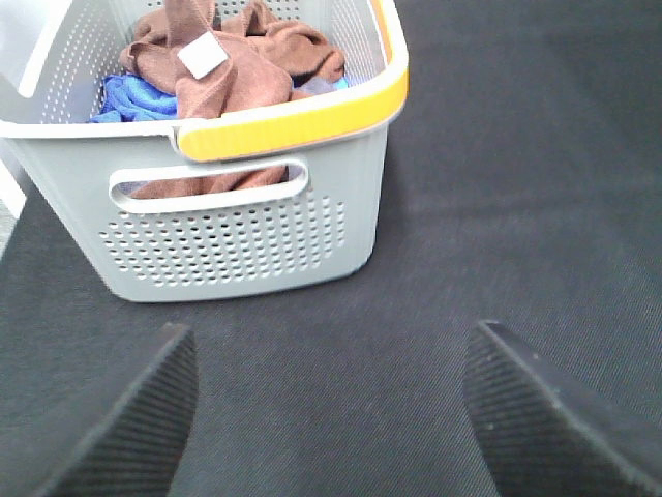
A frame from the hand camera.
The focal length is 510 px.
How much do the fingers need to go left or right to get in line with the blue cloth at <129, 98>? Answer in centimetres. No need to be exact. left 18 cm
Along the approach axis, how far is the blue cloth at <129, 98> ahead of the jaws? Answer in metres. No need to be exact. 0.39 m
